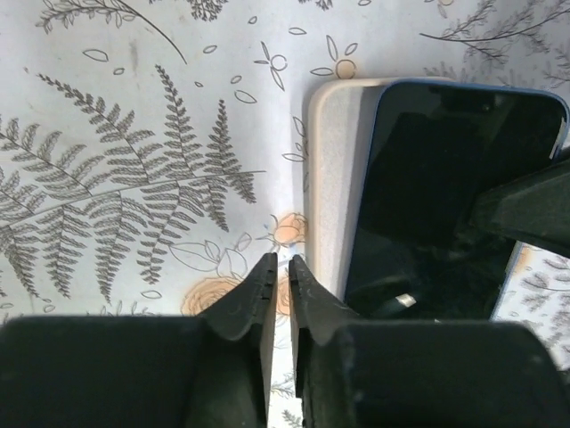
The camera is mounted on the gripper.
Prompt: The point at column 491, row 135: more than 6 cm from the lens or not? (yes/no)
Response: yes

Prompt: Give me the range from the camera to the point at column 53, row 44. Roughly is fine.
Response: 13 cm

Prompt: the point at column 549, row 176 further than 30 cm from cam
(yes/no)
Response: no

Prompt: which of the point at column 200, row 96 and the point at column 425, row 255 does the camera see from farther away
Response: the point at column 425, row 255

